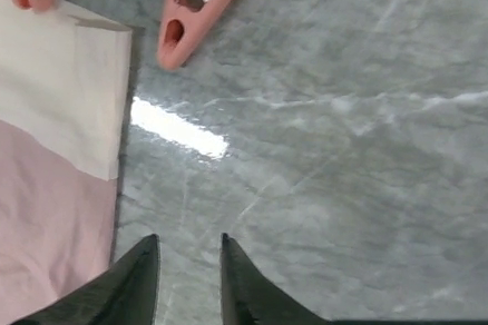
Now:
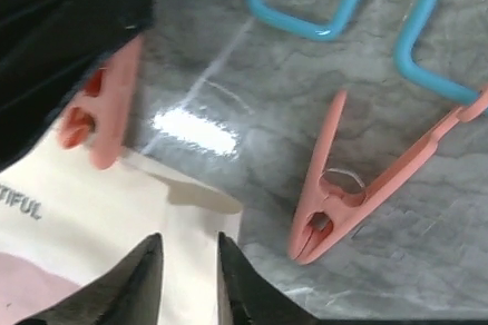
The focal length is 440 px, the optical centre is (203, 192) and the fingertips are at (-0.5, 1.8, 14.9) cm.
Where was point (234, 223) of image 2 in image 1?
[126, 48]
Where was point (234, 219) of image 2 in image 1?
[126, 45]
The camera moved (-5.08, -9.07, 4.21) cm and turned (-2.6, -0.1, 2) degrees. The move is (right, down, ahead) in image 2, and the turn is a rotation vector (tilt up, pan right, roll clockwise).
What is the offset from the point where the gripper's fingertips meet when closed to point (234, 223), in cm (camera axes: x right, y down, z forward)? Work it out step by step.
Match in image 1: (126, 48)
Lens distortion: small
Corrected for the turn = (126, 48) rotated by (2.6, 0.1, -2) degrees = (120, 28)
Disparity in y = 28 - 223 = -195 px
Pixels from centre = 28 - 192 = -164 px
Depth = (focal length · move down - pixels from centre · move ahead) / disparity = (440 · (-9.07) - (-164) · 4.21) / (-195) = (-3990.8 - (-690.44)) / (-195) = -3300.36 / (-195) = 16.9 cm
Right of the camera = (x - centre x) · depth / focal length = (234 - 203) · 16.9 / 440 = 1.2 cm
Down from the camera = (y - centre y) · depth / focal length = (223 - 192) · 16.9 / 440 = 1.2 cm
Offset = (right, down, depth) - fingertips = (1.2, 1.2, 16.9) - (-0.5, 1.8, 14.9) = (1.7, -0.6, 2.0) cm
If I closed now, would that point be between the fingertips? no
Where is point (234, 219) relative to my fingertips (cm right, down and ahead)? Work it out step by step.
Match in image 1: (126, 45)
Lens distortion: small
Corrected for the turn = (126, 45) rotated by (2.6, 0.1, -2) degrees = (120, 25)
Disparity in y = 25 - 219 = -194 px
Pixels from centre = 25 - 192 = -167 px
Depth = (focal length · move down - pixels from centre · move ahead) / disparity = (440 · (-9.07) - (-167) · 4.21) / (-194) = (-3990.8 - (-703.07)) / (-194) = -3287.73 / (-194) = 16.9 cm
Right of the camera = (x - centre x) · depth / focal length = (234 - 203) · 16.9 / 440 = 1.2 cm
Down from the camera = (y - centre y) · depth / focal length = (219 - 192) · 16.9 / 440 = 1.0 cm
Offset = (right, down, depth) - fingertips = (1.2, 1.0, 16.9) - (-0.5, 1.8, 14.9) = (1.7, -0.8, 2.0) cm
If I closed now, would that point be between the fingertips? no
